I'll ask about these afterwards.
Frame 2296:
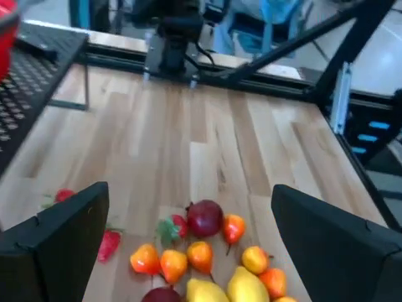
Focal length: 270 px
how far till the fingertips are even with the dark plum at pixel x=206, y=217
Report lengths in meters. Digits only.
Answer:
0.20
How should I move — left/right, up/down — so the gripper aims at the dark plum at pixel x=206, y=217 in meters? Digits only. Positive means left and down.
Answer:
-0.04, 0.14
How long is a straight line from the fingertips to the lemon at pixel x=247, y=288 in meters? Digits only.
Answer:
0.24
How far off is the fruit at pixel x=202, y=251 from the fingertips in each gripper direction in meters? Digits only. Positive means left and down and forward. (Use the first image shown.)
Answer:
-0.03, 0.17, 0.17
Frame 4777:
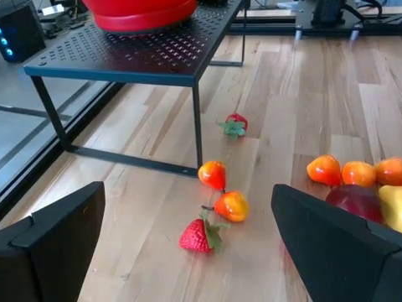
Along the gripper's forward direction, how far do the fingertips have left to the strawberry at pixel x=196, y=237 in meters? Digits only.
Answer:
0.12
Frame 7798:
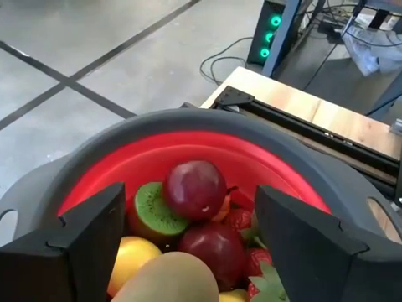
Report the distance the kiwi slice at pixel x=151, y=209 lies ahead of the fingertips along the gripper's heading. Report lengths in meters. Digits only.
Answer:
0.08
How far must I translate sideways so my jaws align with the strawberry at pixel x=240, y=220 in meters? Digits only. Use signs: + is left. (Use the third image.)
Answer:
-0.04
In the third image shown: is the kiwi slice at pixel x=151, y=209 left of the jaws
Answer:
yes
